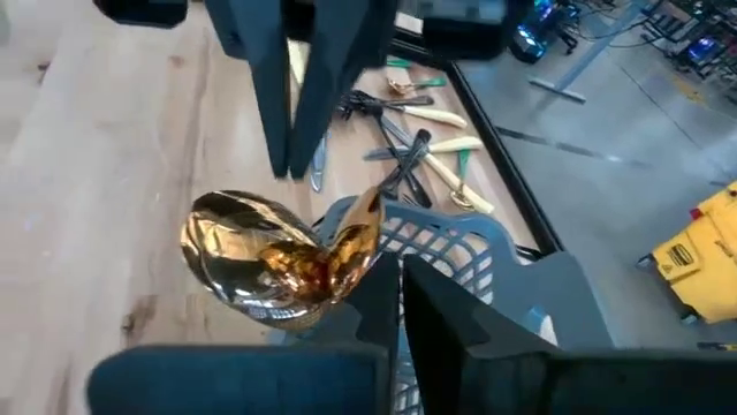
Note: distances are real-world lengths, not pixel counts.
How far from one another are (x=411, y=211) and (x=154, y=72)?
1.083 ft

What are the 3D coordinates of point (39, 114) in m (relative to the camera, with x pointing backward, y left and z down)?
(-0.302, 0.267, -0.073)

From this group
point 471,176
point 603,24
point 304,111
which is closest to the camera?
point 304,111

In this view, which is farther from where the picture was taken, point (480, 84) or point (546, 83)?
point (546, 83)

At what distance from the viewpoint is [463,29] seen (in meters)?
0.18

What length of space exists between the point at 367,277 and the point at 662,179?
143.56 inches

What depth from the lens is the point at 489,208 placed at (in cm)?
47.3

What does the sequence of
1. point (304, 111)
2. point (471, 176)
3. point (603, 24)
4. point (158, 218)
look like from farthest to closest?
point (603, 24)
point (471, 176)
point (158, 218)
point (304, 111)

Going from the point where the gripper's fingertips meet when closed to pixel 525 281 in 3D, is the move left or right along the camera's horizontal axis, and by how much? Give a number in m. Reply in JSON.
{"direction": "right", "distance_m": 0.063}

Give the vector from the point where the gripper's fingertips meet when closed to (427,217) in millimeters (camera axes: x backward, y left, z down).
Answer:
(-101, -23, -11)

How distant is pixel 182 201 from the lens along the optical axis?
31.0 cm

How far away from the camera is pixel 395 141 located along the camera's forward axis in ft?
1.60

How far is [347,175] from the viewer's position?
412mm

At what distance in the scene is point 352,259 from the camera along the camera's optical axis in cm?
12.1

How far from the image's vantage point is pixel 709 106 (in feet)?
13.66

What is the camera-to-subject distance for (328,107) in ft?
0.43

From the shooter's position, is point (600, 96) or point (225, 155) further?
point (600, 96)

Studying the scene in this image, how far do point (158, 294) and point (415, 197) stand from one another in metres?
0.28

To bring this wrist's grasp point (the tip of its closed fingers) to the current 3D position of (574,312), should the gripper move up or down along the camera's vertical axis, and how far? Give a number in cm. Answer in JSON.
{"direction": "down", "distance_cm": 2.5}

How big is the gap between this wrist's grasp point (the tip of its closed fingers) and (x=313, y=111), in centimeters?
6.1

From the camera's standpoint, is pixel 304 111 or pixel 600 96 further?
pixel 600 96

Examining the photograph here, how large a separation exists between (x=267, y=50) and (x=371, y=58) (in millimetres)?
50

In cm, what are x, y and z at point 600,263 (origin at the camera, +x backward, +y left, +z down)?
(-185.9, -116.8, 29.6)

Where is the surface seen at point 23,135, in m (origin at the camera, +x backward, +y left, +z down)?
(-0.286, 0.265, -0.053)

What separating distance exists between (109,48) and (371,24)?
1.185 feet

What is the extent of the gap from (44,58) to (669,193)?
3559mm

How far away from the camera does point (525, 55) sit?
3246 millimetres
